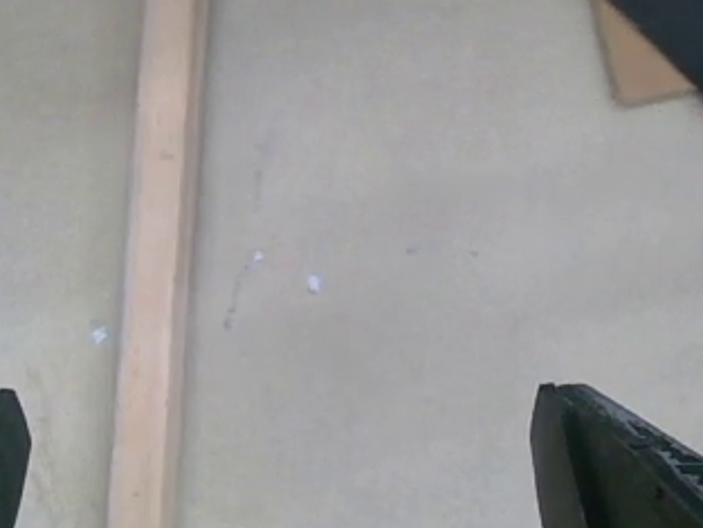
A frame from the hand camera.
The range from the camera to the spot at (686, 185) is 14.0 inches.
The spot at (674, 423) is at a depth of 13.8 inches.
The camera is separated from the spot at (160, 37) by 12.2 inches.
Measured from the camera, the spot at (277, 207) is 12.5 inches away.
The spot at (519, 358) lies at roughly 13.3 inches from the camera.
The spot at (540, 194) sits 13.4 inches from the camera.
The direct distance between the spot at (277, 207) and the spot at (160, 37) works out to 2.6 inches.
